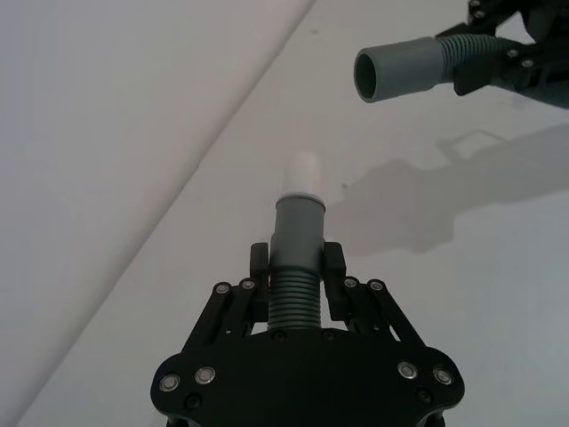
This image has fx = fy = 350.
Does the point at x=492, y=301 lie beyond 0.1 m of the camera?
yes
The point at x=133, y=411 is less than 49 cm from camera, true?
yes
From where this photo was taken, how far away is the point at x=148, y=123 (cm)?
35.2 cm
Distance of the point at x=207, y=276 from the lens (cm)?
31.5 cm
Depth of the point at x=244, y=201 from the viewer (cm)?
35.3 cm
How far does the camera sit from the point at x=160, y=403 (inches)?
3.3 in
